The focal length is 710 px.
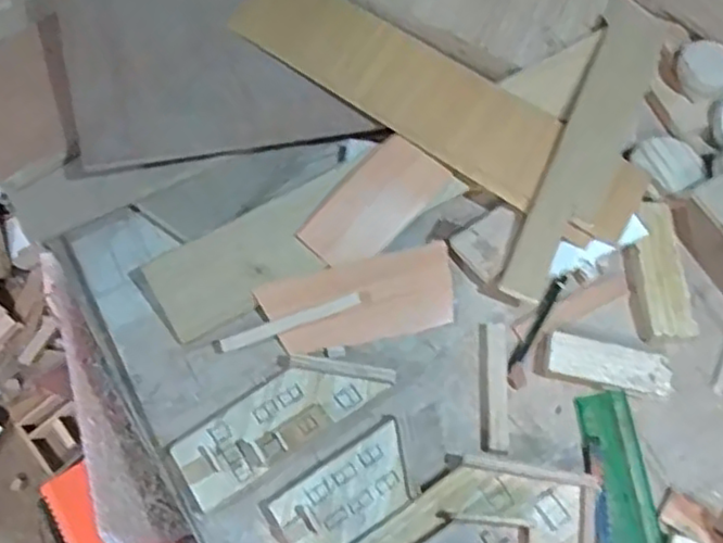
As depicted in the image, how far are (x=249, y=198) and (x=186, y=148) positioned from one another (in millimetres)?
80

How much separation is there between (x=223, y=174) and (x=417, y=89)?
8.73 inches

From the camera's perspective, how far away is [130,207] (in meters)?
0.720

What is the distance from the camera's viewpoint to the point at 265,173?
2.443 ft

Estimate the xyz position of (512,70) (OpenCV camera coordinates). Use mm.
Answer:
(165, -219, 774)

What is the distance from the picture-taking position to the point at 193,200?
73.3cm

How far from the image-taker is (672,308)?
27.46 inches

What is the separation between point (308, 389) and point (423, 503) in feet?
0.462

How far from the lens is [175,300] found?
68.0 cm

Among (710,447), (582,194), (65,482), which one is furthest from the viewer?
(65,482)

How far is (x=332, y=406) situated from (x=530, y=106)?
0.373m

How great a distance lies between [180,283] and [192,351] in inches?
2.57

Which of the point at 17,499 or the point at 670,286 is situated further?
the point at 17,499

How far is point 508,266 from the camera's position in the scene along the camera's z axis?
2.308 ft

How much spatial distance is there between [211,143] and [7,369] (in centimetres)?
93.5

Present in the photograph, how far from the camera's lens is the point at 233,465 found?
0.616 metres

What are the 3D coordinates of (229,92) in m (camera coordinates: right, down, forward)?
(-0.135, -0.183, 0.729)

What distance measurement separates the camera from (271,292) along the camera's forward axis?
0.688 meters

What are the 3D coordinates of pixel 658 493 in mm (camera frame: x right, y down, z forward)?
(261, 195, 627)

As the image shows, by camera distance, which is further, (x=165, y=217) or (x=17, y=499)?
(x=17, y=499)

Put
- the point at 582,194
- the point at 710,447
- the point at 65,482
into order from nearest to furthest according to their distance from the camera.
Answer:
the point at 710,447
the point at 582,194
the point at 65,482

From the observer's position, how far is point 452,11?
0.800m
